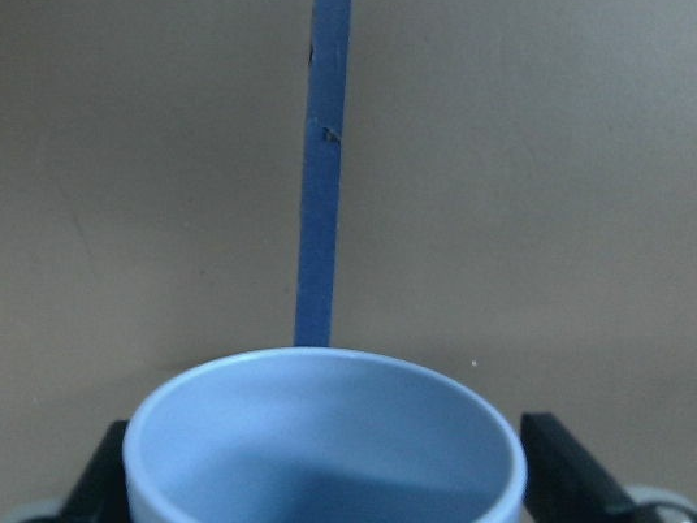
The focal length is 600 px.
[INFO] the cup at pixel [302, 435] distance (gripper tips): 14 millimetres
